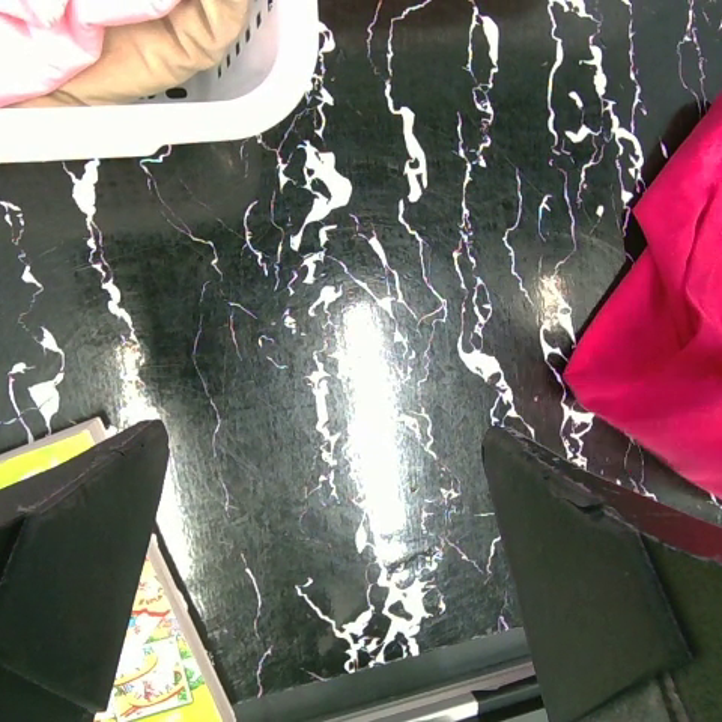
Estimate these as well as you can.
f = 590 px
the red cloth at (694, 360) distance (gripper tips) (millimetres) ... 300
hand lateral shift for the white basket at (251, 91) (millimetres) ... left 28
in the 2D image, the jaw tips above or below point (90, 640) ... above
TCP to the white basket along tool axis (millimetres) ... 131
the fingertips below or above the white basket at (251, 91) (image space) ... below
